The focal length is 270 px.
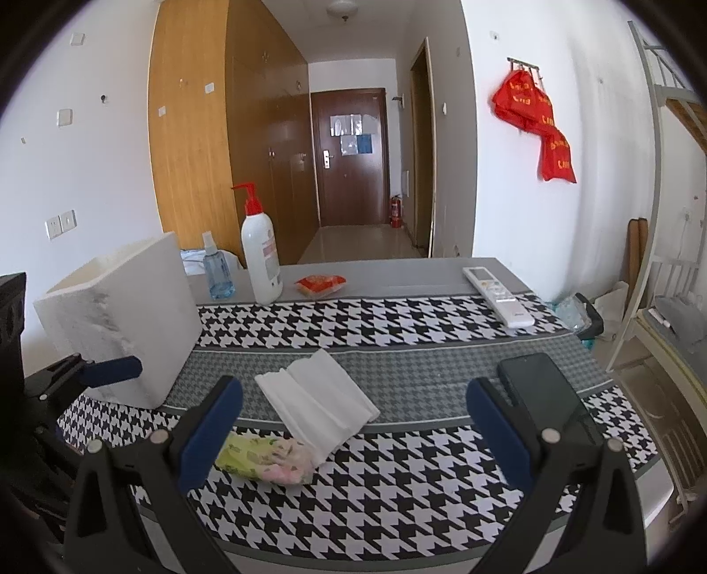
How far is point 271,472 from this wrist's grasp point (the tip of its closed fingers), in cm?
11.1

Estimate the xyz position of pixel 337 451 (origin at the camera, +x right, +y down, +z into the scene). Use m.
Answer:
(-0.014, 0.129, 0.204)

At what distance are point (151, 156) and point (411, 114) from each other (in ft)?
7.980

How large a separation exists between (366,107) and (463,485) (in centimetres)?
399.1

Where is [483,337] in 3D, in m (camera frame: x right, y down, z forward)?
(0.169, 0.049, 0.323)

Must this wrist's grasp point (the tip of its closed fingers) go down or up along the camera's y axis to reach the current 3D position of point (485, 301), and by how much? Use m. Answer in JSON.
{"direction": "up", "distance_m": 0.035}

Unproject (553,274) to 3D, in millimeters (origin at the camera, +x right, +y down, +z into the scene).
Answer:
(1231, -161, 1336)

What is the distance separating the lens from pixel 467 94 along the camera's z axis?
0.989m

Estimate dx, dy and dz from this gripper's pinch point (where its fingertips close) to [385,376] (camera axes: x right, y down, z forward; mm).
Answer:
(32, 45, 151)

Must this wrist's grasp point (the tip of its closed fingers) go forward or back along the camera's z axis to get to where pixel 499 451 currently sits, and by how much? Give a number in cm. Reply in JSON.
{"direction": "back", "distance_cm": 5.6}

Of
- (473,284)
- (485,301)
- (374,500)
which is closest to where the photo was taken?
(374,500)

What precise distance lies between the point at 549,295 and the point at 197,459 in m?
1.872

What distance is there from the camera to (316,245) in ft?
10.263

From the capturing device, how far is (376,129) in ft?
10.420

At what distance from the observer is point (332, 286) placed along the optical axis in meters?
0.438

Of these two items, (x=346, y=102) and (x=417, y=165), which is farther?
(x=346, y=102)

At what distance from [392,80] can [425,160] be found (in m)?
1.700

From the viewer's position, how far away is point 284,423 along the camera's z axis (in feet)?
0.759

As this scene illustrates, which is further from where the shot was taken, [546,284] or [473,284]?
[546,284]

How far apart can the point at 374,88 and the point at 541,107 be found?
2.945 meters

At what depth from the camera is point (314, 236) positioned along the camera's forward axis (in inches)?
136.04

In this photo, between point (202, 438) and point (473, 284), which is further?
point (473, 284)

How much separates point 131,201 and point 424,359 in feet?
5.475

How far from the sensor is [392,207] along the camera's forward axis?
357.3 centimetres

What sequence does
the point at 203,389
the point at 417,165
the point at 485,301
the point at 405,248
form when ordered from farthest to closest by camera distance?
the point at 405,248, the point at 417,165, the point at 485,301, the point at 203,389

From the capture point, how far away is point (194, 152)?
1.167 metres

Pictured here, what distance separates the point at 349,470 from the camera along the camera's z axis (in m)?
0.187
